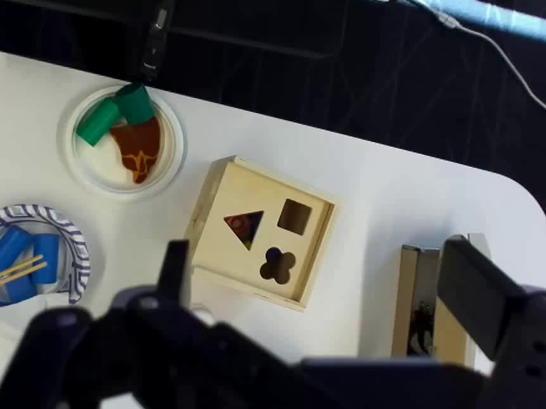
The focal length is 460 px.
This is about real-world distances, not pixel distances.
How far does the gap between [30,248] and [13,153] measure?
12.3cm

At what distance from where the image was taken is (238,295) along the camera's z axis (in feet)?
2.236

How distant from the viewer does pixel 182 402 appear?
0.096m

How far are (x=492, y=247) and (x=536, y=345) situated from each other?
0.792m

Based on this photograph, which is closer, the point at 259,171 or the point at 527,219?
the point at 259,171

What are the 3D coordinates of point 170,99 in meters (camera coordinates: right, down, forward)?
(-0.142, -0.145, 0.627)

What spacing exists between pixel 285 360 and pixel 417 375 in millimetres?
650

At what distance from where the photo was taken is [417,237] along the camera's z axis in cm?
77.4

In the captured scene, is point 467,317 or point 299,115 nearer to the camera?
point 467,317

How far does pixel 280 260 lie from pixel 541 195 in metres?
1.768

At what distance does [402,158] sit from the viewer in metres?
0.756

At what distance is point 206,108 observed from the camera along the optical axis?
0.646 meters

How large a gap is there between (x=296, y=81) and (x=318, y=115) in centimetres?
14.1

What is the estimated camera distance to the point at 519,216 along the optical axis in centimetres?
83.8

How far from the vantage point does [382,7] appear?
5.562ft

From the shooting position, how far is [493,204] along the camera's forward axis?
0.819m

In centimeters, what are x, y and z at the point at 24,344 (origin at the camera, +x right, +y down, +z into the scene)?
(-5.3, 3.0, 9.5)

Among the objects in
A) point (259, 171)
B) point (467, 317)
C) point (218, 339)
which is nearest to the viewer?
point (218, 339)

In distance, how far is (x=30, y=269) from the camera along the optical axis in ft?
1.807

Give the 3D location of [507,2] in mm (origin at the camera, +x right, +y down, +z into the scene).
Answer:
(889, -774, 1876)

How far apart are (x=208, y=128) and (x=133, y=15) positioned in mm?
213

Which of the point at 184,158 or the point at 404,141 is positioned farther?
the point at 404,141

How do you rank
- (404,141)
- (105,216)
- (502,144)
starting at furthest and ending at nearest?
(502,144), (404,141), (105,216)
